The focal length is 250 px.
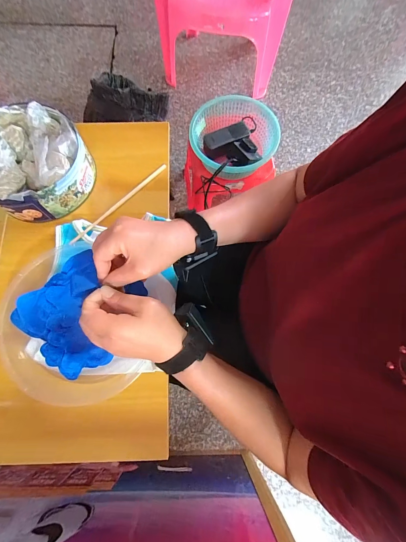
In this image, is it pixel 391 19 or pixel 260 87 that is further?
pixel 391 19

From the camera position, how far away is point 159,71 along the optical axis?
1127mm

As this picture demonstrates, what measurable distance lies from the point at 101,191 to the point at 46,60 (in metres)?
1.096

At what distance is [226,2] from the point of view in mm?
871

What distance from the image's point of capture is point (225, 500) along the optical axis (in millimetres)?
528

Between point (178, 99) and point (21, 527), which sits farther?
point (178, 99)

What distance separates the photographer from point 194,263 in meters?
0.371

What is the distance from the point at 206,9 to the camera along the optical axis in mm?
849

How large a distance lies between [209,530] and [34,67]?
1651mm

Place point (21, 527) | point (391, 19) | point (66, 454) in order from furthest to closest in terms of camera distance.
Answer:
point (391, 19) > point (21, 527) > point (66, 454)

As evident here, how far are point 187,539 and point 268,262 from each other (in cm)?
48.9

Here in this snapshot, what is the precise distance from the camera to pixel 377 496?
6.93 inches

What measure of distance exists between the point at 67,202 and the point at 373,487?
517mm

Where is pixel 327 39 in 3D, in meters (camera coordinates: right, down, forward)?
(0.570, -1.062, 1.208)

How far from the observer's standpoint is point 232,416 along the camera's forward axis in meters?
0.322

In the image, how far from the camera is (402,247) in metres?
0.196

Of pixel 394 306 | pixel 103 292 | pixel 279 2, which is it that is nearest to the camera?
pixel 394 306

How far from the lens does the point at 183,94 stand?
1.122 m

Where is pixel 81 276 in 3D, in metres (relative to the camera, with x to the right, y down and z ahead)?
(-0.152, 0.008, 0.317)

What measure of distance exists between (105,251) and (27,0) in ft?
5.313

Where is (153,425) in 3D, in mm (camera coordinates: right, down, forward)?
(-75, 231, 375)

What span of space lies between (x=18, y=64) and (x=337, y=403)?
1.587 m

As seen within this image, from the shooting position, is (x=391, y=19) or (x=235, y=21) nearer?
(x=235, y=21)
